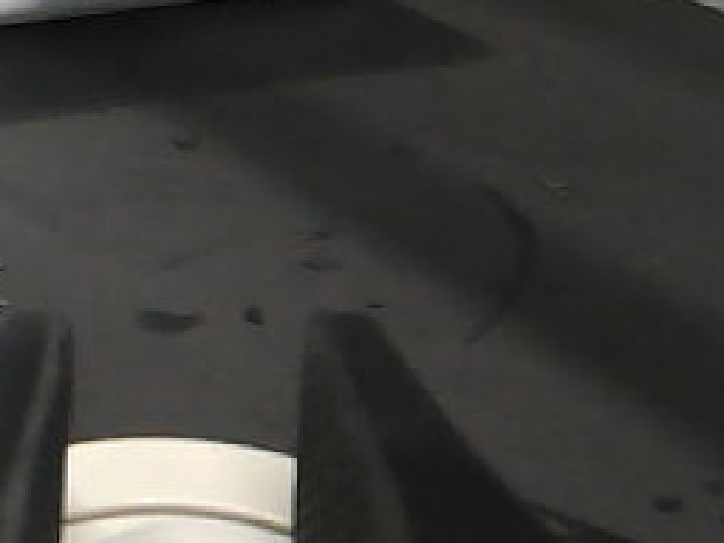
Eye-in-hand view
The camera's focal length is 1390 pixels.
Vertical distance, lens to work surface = 12 in
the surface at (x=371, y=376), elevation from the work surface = 10 in
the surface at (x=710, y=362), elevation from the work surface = 0 in
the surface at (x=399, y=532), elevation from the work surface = 10 in
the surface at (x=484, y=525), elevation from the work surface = 10 in
